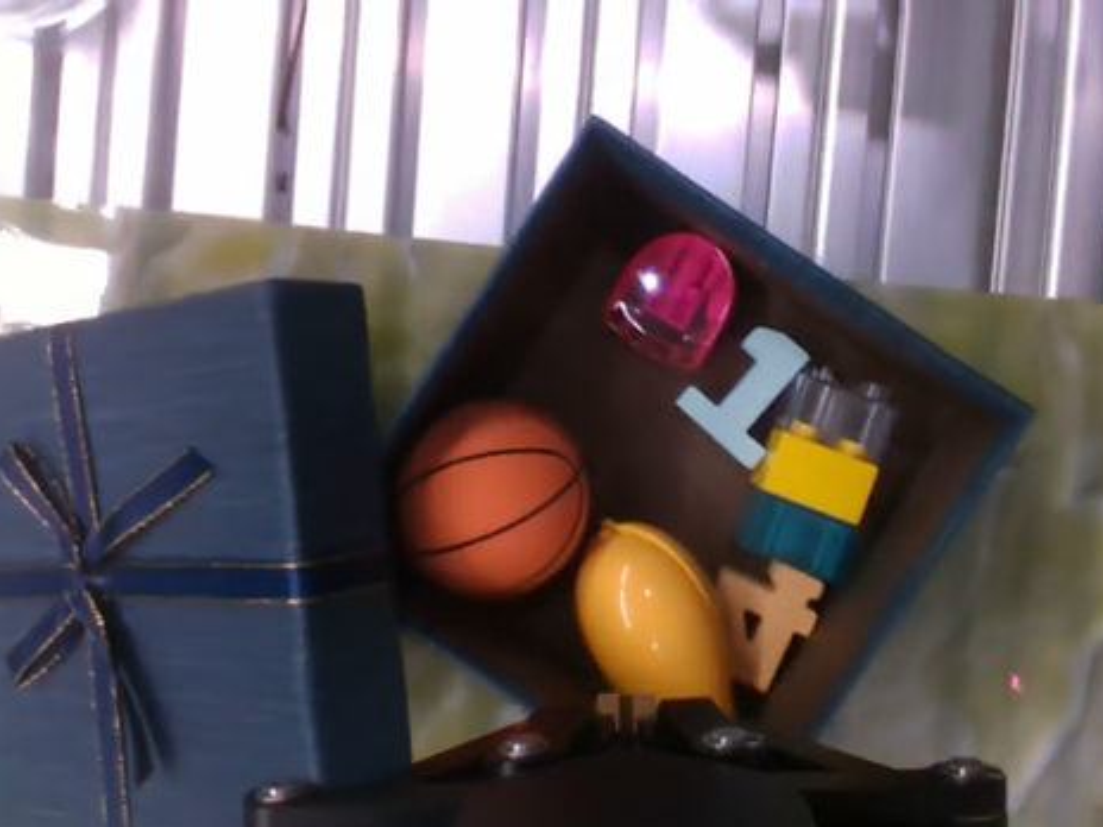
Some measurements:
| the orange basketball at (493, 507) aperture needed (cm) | 5 |
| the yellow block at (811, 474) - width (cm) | 2 |
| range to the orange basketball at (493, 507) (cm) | 30 |
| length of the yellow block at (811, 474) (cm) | 3 |
